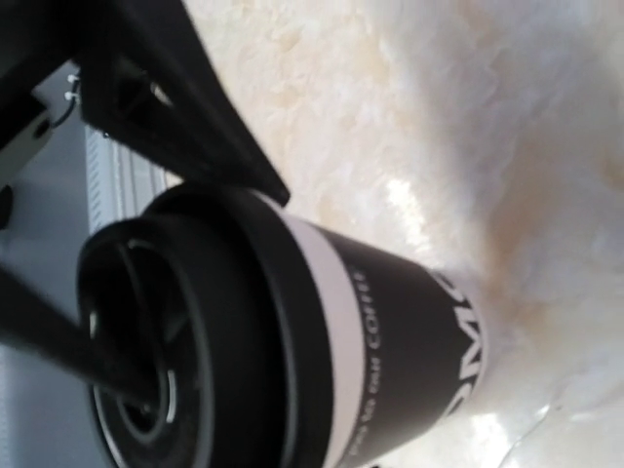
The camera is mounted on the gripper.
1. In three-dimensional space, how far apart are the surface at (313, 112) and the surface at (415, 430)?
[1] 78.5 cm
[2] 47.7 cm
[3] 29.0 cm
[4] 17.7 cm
[4] 17.7 cm
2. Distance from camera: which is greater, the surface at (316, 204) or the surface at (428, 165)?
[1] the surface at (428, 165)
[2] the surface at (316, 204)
[2] the surface at (316, 204)
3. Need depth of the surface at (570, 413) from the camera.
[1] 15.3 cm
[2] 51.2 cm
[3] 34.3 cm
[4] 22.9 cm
[1] 15.3 cm
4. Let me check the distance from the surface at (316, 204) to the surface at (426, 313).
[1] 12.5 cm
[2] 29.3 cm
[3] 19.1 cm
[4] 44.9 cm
[1] 12.5 cm
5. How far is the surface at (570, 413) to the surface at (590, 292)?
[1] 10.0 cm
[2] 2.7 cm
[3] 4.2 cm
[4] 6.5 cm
[3] 4.2 cm
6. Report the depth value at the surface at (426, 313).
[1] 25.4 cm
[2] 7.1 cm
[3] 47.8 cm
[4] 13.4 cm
[4] 13.4 cm
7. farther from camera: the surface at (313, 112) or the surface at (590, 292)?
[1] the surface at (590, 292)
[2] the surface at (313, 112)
[2] the surface at (313, 112)
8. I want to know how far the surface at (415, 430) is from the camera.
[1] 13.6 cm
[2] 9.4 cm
[1] 13.6 cm
